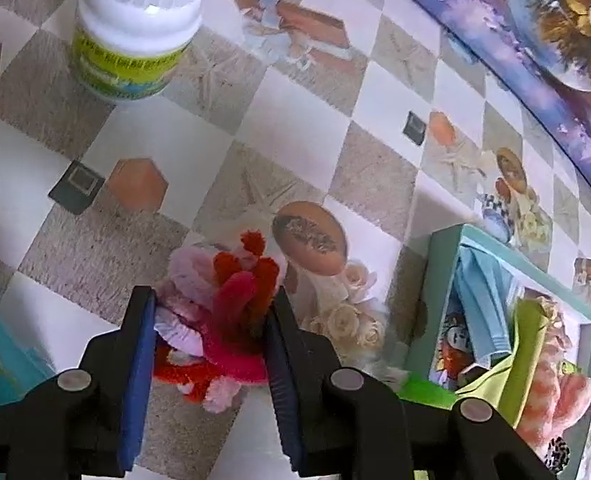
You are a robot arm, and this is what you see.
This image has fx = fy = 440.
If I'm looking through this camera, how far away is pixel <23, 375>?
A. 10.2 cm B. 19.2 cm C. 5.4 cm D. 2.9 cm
A. 10.2 cm

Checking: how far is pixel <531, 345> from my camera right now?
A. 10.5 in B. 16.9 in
A. 10.5 in

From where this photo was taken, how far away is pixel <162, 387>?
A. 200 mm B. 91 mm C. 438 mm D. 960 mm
A. 200 mm

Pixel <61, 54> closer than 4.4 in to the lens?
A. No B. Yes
A. No

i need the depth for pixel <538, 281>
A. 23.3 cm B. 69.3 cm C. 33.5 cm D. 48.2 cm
C. 33.5 cm

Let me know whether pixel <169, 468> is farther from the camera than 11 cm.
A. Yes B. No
A. Yes

